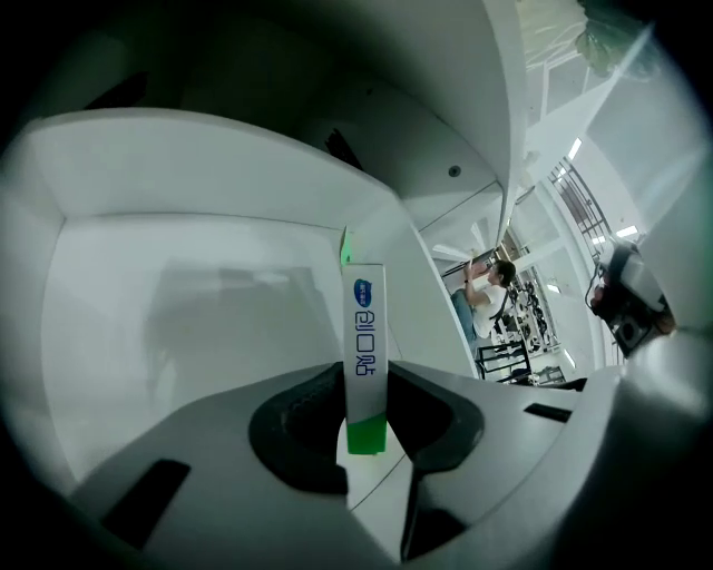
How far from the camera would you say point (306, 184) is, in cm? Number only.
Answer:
12.3
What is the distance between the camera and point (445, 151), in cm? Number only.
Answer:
15.6
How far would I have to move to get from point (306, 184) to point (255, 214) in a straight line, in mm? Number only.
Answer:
54
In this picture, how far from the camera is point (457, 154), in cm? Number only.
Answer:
14.7
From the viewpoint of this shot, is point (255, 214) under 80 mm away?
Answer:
no
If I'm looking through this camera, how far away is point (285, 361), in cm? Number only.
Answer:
11.9
